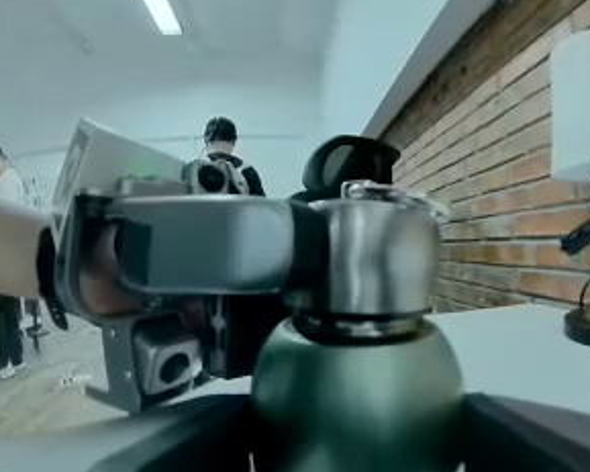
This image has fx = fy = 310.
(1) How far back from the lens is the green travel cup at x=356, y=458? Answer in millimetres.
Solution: 75 mm
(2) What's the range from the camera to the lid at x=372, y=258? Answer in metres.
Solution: 0.084 m
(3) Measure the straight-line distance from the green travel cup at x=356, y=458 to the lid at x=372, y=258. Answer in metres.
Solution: 0.059 m
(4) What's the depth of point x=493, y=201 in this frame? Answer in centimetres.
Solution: 66.0 cm
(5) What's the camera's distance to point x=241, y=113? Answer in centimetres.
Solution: 375.3 cm
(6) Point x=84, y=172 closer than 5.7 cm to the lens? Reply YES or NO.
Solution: NO
